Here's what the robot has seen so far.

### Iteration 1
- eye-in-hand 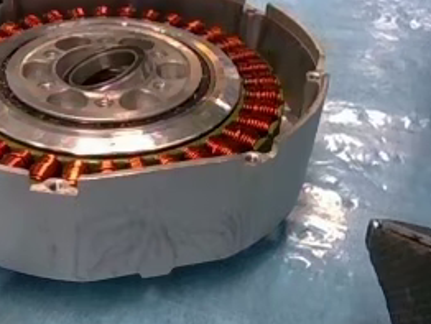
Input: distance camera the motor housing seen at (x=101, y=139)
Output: Looks like 11.7 cm.
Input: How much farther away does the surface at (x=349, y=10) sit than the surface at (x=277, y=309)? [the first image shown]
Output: Roughly 12.3 cm.
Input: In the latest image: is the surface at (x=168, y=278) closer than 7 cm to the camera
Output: no

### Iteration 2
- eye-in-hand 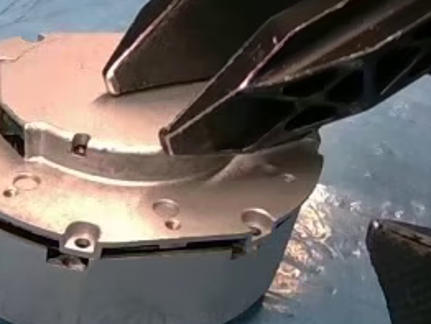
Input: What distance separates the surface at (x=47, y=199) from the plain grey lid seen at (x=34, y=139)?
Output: About 1.5 cm apart.
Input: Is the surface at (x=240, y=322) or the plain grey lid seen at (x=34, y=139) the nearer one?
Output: Should be the plain grey lid seen at (x=34, y=139).

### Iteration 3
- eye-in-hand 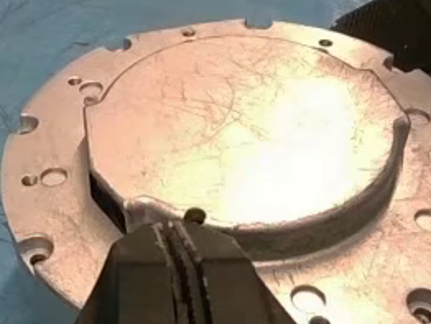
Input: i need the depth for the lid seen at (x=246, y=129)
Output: Looks like 12.5 cm.
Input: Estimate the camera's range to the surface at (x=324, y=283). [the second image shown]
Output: Depth: 17.0 cm.
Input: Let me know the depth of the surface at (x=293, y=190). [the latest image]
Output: Maybe 11.4 cm.
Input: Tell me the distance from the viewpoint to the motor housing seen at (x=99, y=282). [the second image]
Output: It's about 12.0 cm away.
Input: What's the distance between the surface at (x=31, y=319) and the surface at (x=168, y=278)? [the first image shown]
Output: 2.8 cm or so.
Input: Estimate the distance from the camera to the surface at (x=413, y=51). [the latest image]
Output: It's roughly 20.4 cm from the lens.
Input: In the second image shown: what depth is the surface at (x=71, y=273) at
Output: Roughly 11.8 cm.
